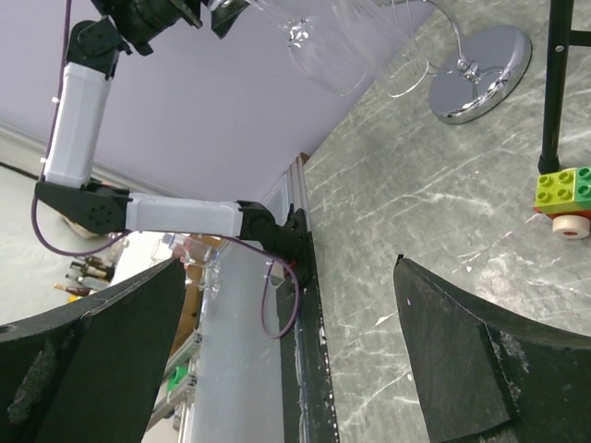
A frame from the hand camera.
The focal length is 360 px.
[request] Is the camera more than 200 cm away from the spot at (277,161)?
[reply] No.
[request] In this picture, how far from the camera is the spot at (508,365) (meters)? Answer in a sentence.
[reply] The depth of the spot at (508,365) is 0.066 m.
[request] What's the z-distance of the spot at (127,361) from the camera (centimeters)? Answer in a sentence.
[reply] The spot at (127,361) is at a depth of 10.0 cm.
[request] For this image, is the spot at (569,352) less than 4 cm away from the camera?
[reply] No.
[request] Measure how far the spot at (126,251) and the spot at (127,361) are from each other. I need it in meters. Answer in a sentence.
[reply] Between the spot at (126,251) and the spot at (127,361), the distance is 2.925 m.
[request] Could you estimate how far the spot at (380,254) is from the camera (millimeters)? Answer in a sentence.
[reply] The camera sees the spot at (380,254) at a depth of 546 mm.
